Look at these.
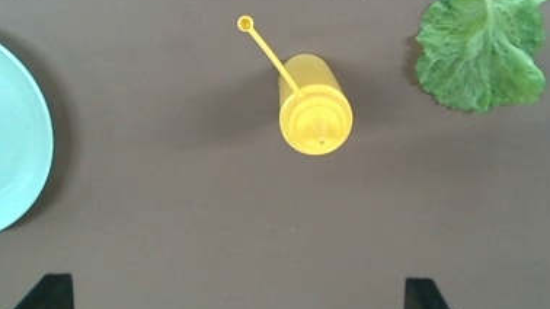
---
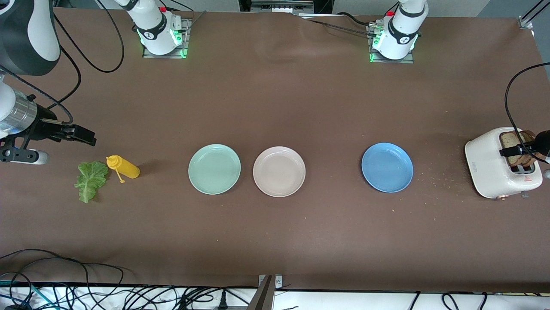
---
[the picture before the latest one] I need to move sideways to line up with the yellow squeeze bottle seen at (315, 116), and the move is 3.4 cm right.
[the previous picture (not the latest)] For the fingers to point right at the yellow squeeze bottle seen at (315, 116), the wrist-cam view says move up.
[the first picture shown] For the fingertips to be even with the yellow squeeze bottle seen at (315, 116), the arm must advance 19.5 cm.
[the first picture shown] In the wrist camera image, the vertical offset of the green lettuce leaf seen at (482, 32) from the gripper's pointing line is 6.7 cm up.
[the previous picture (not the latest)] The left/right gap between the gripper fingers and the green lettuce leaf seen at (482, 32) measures 18.3 cm right.
